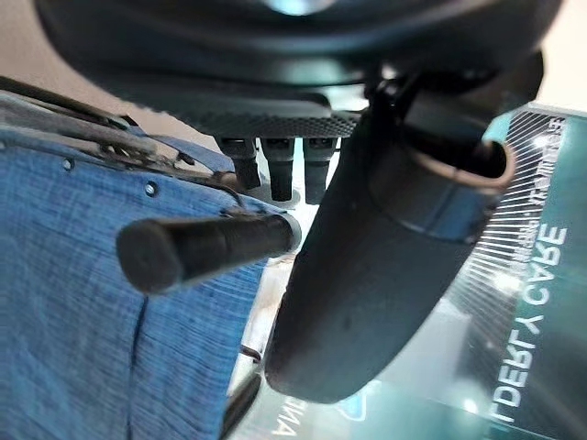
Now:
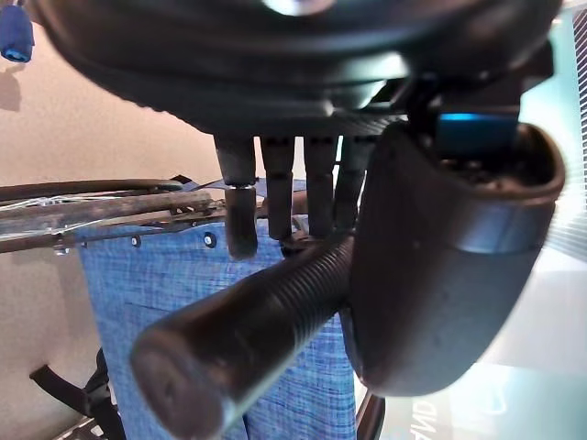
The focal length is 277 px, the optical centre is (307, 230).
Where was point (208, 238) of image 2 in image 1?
[150, 188]
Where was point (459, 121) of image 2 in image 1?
moved
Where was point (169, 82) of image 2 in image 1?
on the gripper
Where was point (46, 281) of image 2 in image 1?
out of view
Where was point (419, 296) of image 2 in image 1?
on the gripper
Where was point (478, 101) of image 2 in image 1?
on the gripper
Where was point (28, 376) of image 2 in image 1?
out of view
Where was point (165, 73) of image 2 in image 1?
on the gripper
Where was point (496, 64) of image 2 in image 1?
on the gripper
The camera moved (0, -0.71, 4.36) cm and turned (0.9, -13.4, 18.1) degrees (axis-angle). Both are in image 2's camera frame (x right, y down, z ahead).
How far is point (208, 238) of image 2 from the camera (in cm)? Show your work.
In image 1: (150, 188)
Lens distortion: small
Without the rotation = (150, 188) rotated by (-0.9, 13.4, -18.1) degrees = (222, 233)
Shift in x = 222 - 208 = 14 px
Pixels from centre = 222 - 307 = -85 px
Depth = (focal length * move right - pixels from centre * move ahead) / shift = (277 * 0 - (-85) * 4.36) / 14 = (0 - (-370.6)) / 14 = 370.6 / 14 = 26.5 cm
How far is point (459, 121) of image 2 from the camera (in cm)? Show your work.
In image 1: it moved, so can't triangulate
Depth: about 4.7 cm
